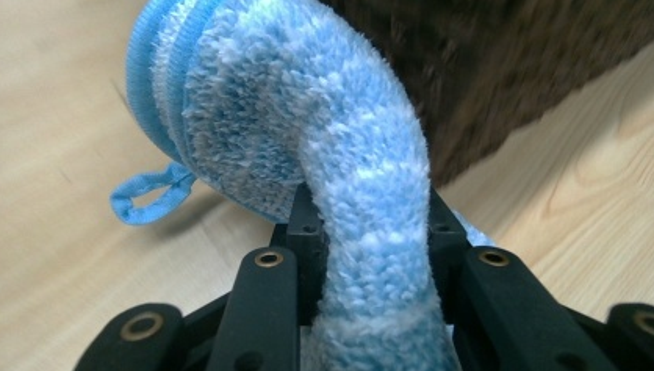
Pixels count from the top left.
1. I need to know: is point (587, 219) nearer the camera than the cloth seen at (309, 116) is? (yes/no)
no
